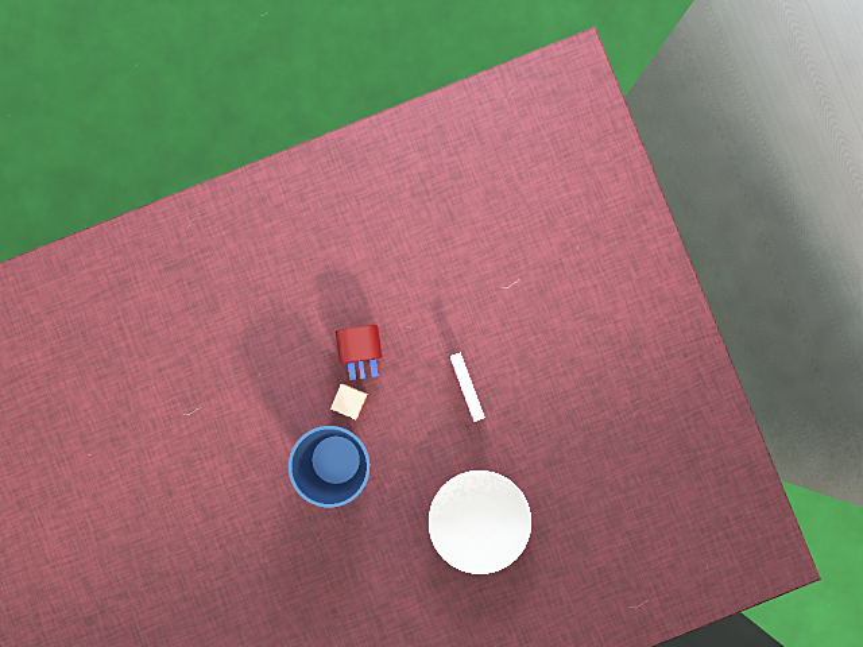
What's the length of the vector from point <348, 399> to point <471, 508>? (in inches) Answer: Around 6.5 inches.
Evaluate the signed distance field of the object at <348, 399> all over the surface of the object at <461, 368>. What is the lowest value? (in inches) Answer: Around 3.5 inches.
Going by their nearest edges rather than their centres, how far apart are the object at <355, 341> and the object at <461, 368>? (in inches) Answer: Around 2.6 inches.
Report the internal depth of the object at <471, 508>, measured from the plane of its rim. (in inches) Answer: Around 1.5 inches.
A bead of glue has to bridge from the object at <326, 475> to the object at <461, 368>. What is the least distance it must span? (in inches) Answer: Around 4.3 inches.
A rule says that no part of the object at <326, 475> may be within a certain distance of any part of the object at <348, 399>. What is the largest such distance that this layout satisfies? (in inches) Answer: Around 0.6 inches.
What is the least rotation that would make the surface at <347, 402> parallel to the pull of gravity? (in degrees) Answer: Around 90°.
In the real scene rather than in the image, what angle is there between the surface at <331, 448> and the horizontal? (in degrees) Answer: Around 0°.
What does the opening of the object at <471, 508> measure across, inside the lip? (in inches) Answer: Around 3.8 inches.
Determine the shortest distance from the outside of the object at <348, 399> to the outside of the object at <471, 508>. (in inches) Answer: Around 4.2 inches.
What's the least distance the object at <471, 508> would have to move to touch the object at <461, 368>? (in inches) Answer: Around 1.9 inches.
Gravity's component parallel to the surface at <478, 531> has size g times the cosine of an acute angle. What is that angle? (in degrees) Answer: Around 90°.
